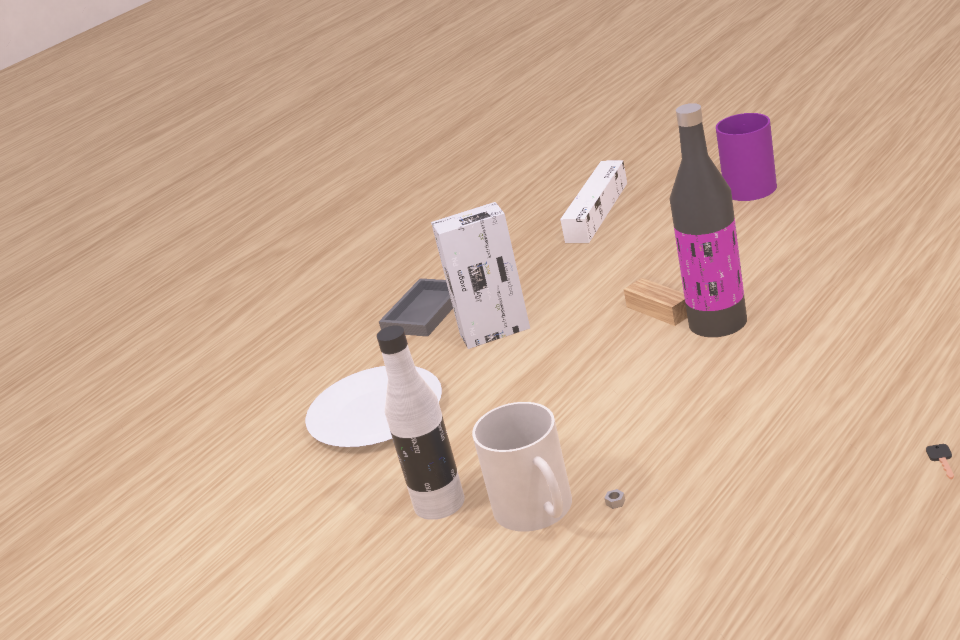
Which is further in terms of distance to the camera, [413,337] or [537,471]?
[413,337]

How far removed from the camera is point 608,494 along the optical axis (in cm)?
138.3

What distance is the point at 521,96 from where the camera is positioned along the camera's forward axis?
2.535 metres

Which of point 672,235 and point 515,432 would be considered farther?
point 672,235

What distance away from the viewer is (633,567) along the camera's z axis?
1290 mm

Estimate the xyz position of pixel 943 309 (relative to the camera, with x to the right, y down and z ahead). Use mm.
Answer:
(576, -13, 1571)

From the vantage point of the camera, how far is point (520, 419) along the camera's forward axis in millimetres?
1405

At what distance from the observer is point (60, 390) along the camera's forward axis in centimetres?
188.0

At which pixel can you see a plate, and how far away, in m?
(356,409), 1.653 m

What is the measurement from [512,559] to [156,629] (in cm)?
39.3

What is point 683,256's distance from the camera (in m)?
1.588

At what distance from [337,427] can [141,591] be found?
0.326m

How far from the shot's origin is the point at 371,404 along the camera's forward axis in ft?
5.431

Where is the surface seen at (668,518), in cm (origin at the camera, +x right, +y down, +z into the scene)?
(20.0, 21.1, 134.4)

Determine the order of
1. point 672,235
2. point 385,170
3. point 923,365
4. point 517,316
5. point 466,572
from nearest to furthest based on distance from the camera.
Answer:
point 466,572, point 923,365, point 517,316, point 672,235, point 385,170

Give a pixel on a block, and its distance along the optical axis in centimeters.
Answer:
(656,301), 167.8 centimeters

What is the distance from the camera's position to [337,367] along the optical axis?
1765 mm

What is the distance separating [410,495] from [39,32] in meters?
2.770

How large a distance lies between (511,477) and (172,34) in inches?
101.53
